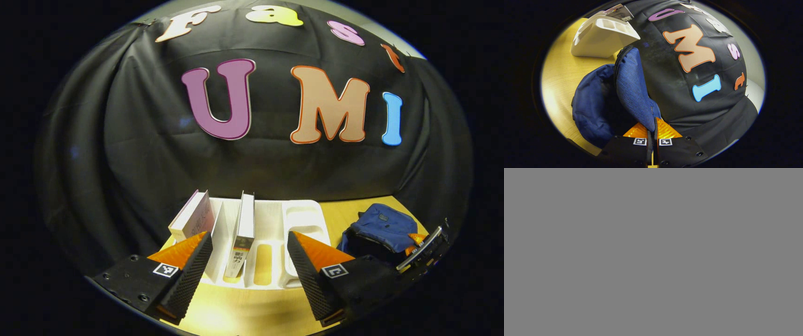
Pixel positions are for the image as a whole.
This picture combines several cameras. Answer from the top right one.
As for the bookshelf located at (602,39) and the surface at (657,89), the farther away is the surface at (657,89).
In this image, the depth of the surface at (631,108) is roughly 8.0 centimetres.
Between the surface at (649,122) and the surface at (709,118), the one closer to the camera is the surface at (649,122).
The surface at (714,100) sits 53.8 centimetres from the camera.
